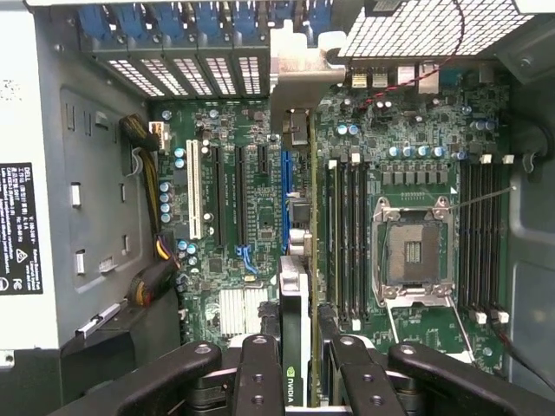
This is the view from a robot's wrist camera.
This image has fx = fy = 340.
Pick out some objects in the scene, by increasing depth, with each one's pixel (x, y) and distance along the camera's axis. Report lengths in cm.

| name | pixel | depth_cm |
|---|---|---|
| black cable bundle | [133, 127] | 23.7 |
| white PCI slot | [193, 147] | 29.4 |
| black memory slot | [329, 189] | 29.6 |
| black memory slot | [217, 153] | 30.0 |
| black memory slot | [240, 155] | 30.2 |
| blue PCIe slot | [286, 160] | 30.3 |
| black memory slot | [355, 170] | 30.4 |
| black memory slot | [362, 194] | 31.0 |
| green motherboard | [395, 170] | 31.1 |
| black memory slot | [345, 212] | 31.1 |

